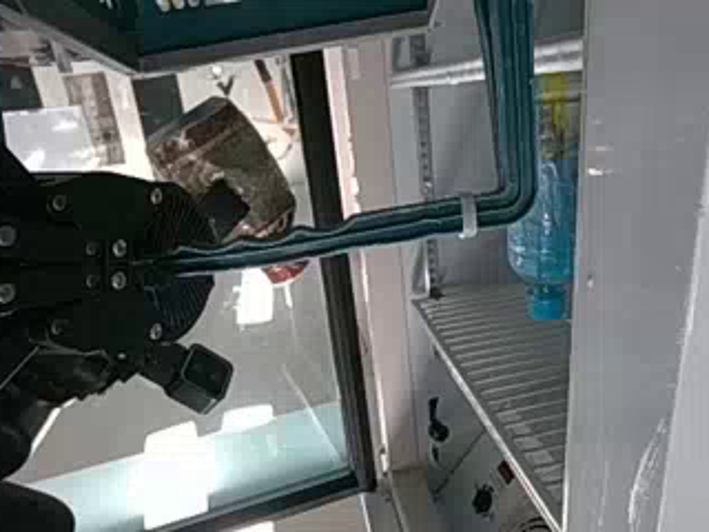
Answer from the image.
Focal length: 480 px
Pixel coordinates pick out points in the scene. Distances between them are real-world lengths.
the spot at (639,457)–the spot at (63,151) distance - 62.0cm
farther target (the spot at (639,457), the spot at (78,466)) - the spot at (78,466)
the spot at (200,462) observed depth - 69.0cm
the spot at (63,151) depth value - 55.5cm
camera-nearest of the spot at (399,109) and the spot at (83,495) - the spot at (399,109)
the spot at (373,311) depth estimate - 62.2cm
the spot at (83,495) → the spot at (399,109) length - 67.2cm
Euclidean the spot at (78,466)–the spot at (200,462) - 16.2cm
